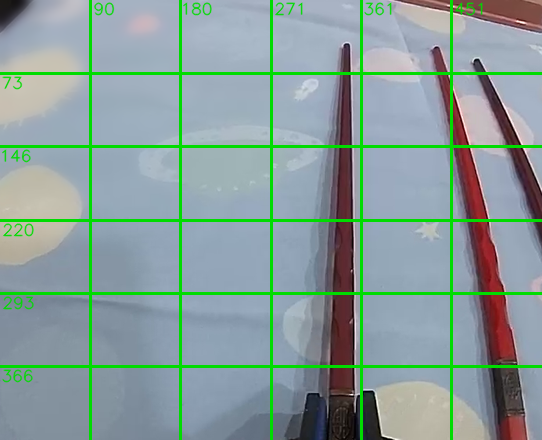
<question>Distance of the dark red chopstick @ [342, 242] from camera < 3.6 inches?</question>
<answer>no</answer>
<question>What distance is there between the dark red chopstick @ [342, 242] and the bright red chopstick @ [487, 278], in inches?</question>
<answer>2.2</answer>
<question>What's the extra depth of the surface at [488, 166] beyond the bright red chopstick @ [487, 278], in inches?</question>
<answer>1.7</answer>
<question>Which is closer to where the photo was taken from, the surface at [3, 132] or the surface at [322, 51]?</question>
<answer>surface at [3, 132]</answer>
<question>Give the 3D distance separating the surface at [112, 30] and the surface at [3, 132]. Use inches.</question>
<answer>3.7</answer>
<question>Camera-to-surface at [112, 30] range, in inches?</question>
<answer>10.1</answer>
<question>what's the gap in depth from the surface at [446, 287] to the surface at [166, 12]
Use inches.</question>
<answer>4.5</answer>
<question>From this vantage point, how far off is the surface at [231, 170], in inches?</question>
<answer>7.4</answer>
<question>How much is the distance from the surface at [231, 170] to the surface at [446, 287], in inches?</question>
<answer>3.7</answer>
